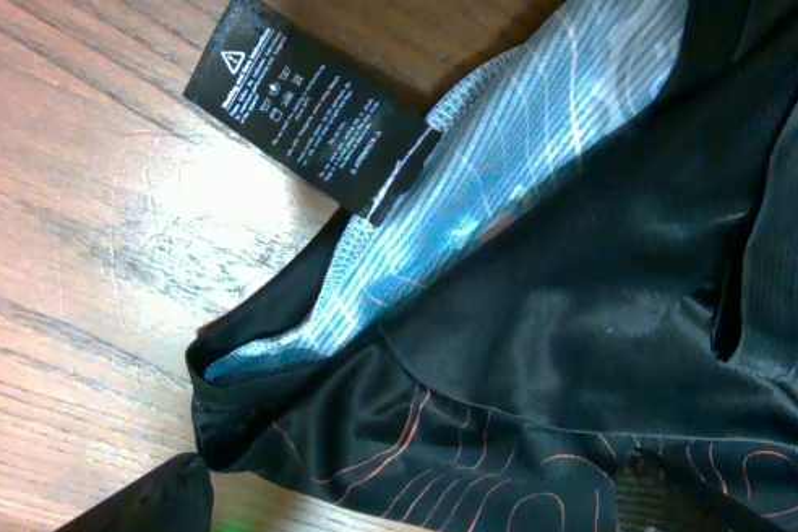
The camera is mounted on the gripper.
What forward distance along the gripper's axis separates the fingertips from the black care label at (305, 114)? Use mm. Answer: Roughly 68 mm.
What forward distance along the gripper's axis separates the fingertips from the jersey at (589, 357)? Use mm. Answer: Roughly 75 mm.
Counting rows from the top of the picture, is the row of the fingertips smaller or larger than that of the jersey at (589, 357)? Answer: Larger.
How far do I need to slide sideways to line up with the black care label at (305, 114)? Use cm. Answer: 2.7 cm left.
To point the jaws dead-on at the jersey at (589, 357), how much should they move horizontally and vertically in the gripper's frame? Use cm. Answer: 5.8 cm right, 2.3 cm down.
